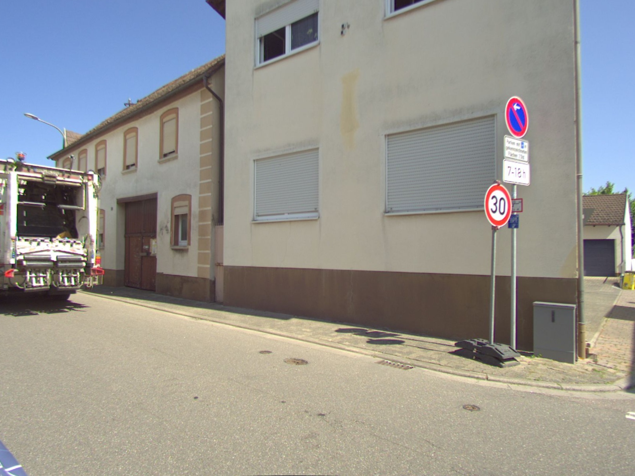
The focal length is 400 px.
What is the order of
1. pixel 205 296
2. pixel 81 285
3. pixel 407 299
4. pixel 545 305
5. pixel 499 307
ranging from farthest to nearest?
1. pixel 205 296
2. pixel 81 285
3. pixel 407 299
4. pixel 499 307
5. pixel 545 305

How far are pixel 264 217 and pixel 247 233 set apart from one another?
0.62 m

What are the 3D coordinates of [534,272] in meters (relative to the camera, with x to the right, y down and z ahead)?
(3.27, 0.51, 6.19)

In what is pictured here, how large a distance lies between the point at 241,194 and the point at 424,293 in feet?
16.7

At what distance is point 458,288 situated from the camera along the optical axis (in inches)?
269

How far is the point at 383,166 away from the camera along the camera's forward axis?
767cm

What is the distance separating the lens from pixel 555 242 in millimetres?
6068

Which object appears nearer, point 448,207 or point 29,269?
point 448,207

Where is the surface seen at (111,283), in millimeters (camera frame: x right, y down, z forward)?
(-4950, 1053, 9234)

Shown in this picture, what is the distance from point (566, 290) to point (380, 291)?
2.93 meters

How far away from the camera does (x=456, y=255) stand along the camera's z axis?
689 cm

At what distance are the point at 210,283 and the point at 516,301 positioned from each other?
24.2ft

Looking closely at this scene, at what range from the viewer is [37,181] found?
372 inches

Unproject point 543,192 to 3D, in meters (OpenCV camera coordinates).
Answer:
(3.36, -0.67, 6.10)

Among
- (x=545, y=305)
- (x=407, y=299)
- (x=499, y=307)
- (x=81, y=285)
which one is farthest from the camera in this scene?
(x=81, y=285)

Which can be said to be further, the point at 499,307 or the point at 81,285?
the point at 81,285

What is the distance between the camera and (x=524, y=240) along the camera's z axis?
6.25m

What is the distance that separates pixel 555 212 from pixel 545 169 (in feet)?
2.12

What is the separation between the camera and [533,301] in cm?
618

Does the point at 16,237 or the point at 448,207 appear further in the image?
the point at 16,237

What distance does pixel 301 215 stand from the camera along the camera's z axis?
887 centimetres

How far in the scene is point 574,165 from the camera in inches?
236

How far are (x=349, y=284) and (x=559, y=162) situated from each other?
13.3 ft
